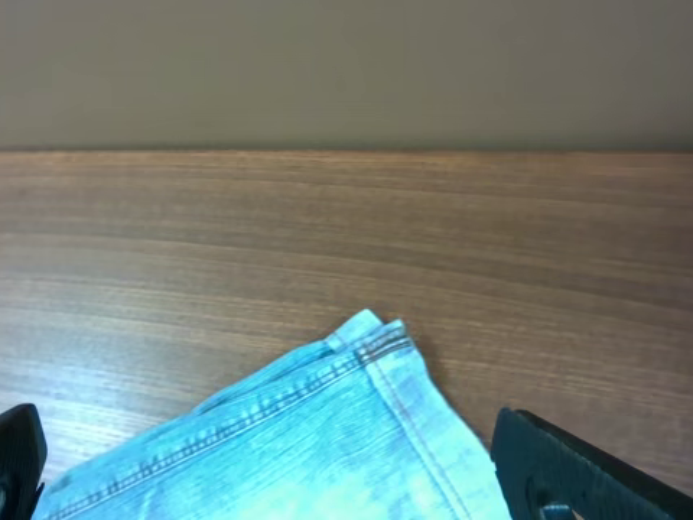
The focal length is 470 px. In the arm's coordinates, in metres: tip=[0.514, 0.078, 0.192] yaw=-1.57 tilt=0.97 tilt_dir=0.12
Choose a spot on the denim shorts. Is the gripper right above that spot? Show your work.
Denim shorts: pixel (332, 439)
Where the gripper would land: (342, 495)
Gap right in the picture ≈ -0.004 m
Gap up in the picture ≈ 0.030 m
Picture right, in the arm's axes = (cos(yaw), sin(yaw)) = (cos(-1.57), sin(-1.57)) = (0.001, -1.000)
Picture up, in the arm's axes = (-sin(yaw), cos(yaw)) = (1.000, 0.001)
Move = gap right × picture right + gap up × picture up = -0.004 × (0.001, -1.000) + 0.030 × (1.000, 0.001) = (0.030, 0.004) m
New position = tip + move = (0.514, 0.078) + (0.030, 0.004) = (0.544, 0.082) m
Distance to move = √(0.030² + 0.004²) = 0.030 m
Lined up (within 0.02 m)? 0.030 ≥ 0.02, so no
